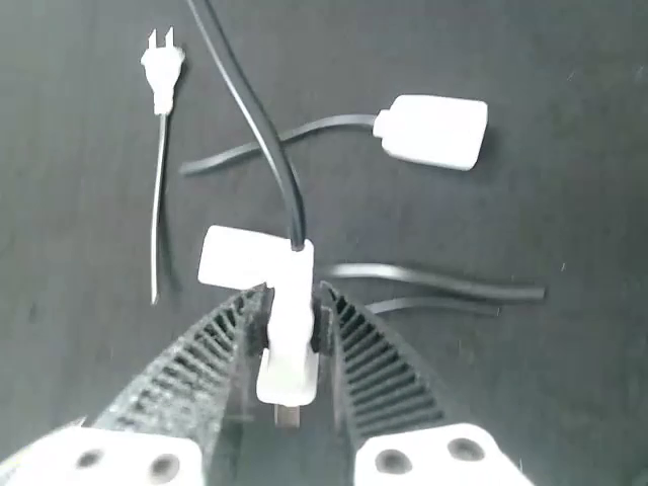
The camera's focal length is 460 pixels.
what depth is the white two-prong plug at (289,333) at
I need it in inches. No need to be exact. 5
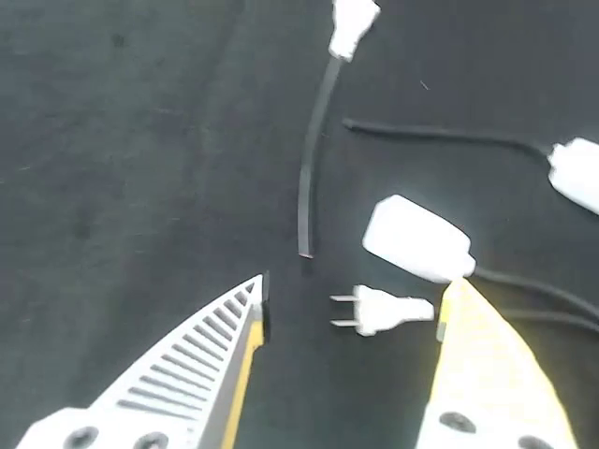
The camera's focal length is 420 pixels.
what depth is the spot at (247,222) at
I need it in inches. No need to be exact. 8
